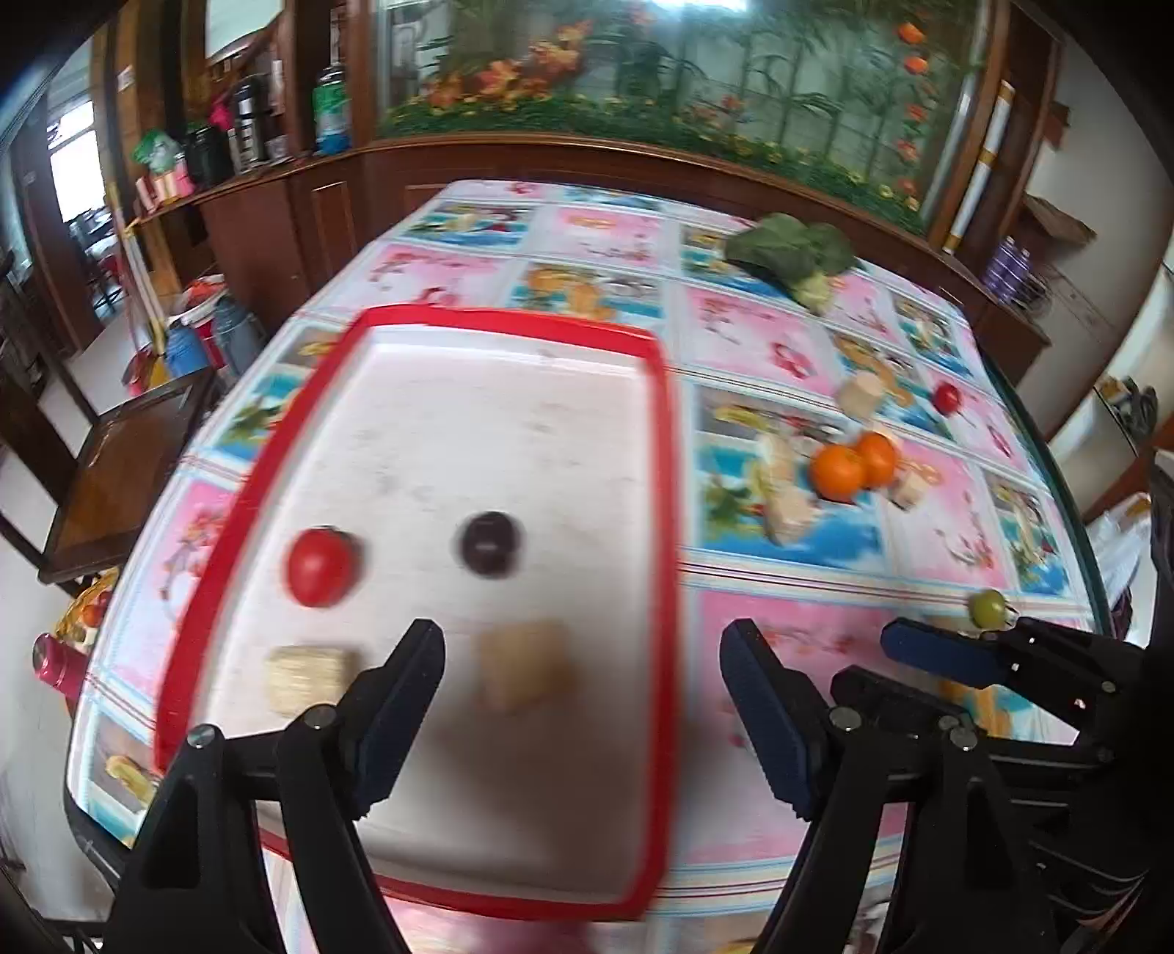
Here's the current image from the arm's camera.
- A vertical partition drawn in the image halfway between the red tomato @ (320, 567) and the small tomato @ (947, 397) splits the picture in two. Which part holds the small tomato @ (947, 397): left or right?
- Right.
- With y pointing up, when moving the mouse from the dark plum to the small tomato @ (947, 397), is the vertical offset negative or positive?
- Positive.
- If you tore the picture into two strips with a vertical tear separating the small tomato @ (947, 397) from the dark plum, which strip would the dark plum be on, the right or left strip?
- Left.
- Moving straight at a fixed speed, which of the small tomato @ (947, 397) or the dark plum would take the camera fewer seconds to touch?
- The dark plum.
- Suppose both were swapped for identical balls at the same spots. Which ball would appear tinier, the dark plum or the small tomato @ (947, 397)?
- The small tomato.
